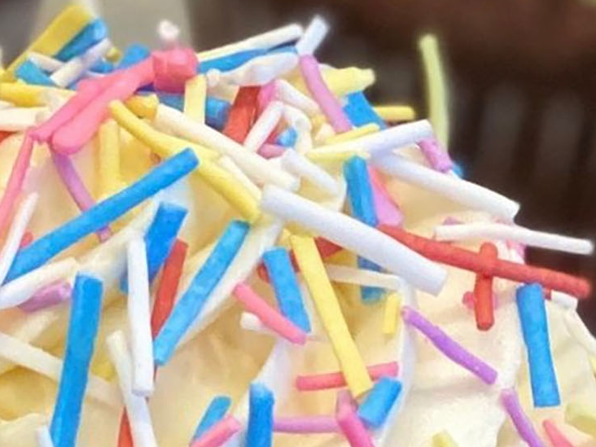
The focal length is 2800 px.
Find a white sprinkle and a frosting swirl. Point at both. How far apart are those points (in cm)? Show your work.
White sprinkle: at (356, 238), depth ≈ 17.3 cm
Frosting swirl: at (217, 350), depth ≈ 17.4 cm
Gap in the image plane ≈ 1.1 cm
Depth gap = 17.4 - 17.3 = 0.1 cm
Total distance = √(gap in the image plane² + depth gap²) = √(1.1² + 0.1²) = 1.1 cm
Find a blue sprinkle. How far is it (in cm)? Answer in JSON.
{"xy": [71, 397], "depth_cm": 16.7}
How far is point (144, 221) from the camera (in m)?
0.17
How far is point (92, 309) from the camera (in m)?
0.17
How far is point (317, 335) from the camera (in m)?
0.17
